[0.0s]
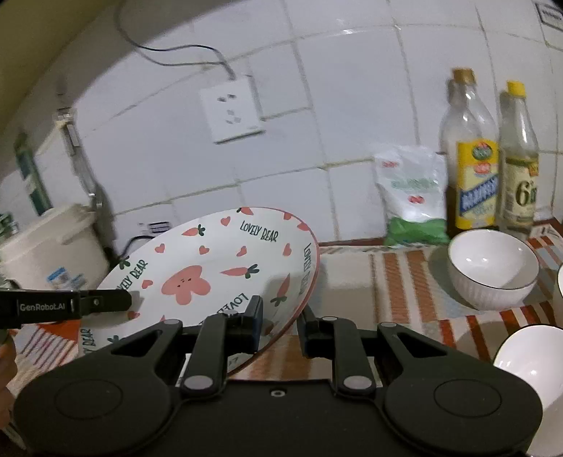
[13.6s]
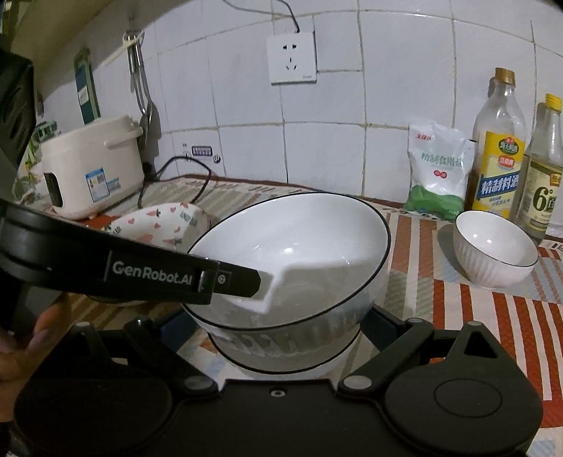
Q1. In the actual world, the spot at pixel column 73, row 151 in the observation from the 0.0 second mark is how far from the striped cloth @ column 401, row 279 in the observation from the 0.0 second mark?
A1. Approximately 711 millimeters.

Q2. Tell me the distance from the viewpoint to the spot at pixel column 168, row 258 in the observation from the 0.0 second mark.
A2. Approximately 231 millimeters.

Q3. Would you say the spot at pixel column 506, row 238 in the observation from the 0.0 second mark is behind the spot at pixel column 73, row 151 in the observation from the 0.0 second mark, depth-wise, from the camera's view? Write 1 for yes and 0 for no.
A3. 0

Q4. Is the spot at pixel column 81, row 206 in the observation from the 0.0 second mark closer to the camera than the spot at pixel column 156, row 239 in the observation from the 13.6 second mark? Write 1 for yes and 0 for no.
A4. 0

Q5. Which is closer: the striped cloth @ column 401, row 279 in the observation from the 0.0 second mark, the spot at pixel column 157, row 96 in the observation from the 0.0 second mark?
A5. The striped cloth @ column 401, row 279 in the observation from the 0.0 second mark.

